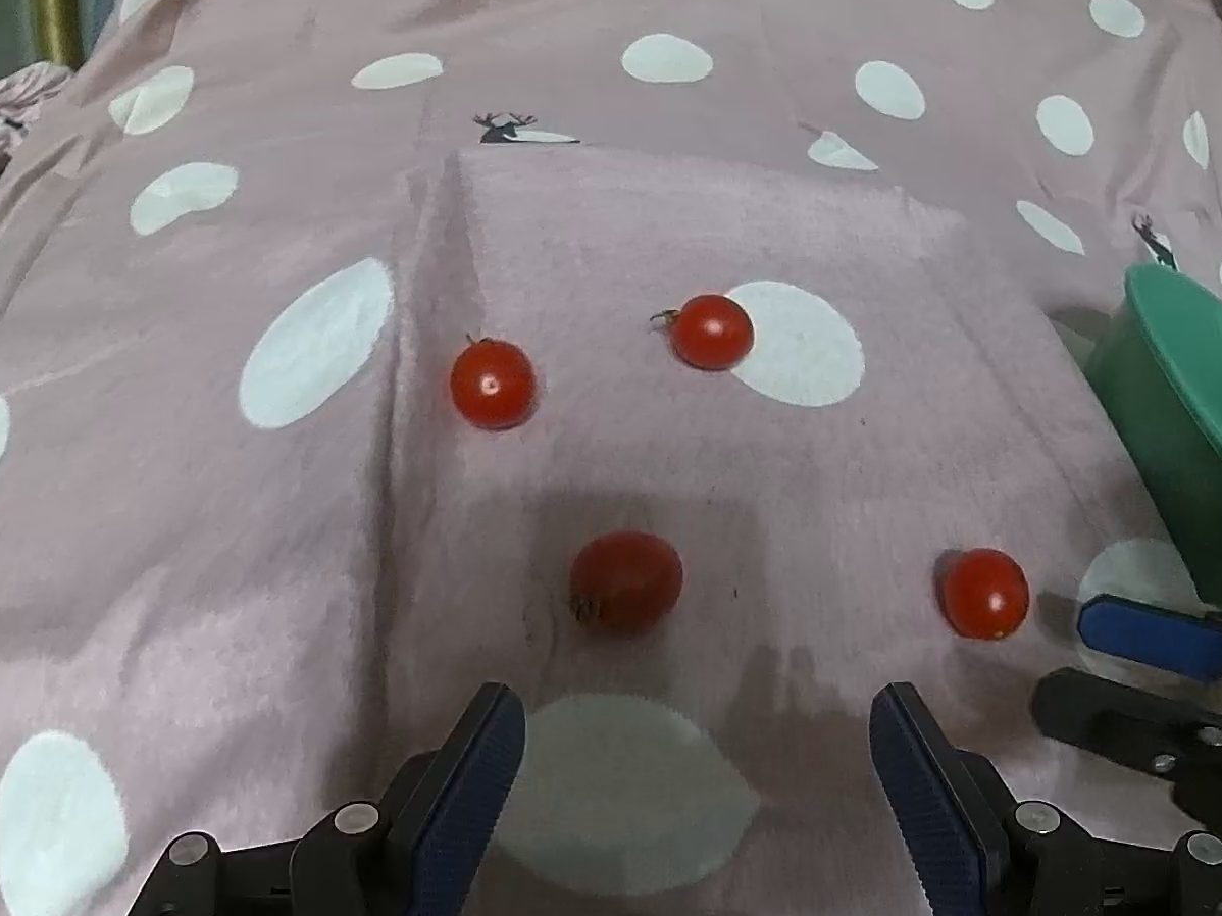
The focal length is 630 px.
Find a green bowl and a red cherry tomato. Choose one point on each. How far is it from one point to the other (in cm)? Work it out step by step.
Green bowl: pixel (1208, 417), depth ≈ 17.6 cm
Red cherry tomato: pixel (624, 573), depth ≈ 15.9 cm
Offset across the image ≈ 21.6 cm
Depth offset = 17.6 - 15.9 = 1.7 cm
Distance = sqrt(offset across the image^2 + depth offset^2) = sqrt(21.6^2 + 1.7^2) = 21.7 cm
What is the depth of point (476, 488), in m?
0.183
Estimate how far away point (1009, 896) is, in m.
0.062
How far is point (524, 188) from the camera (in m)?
0.236
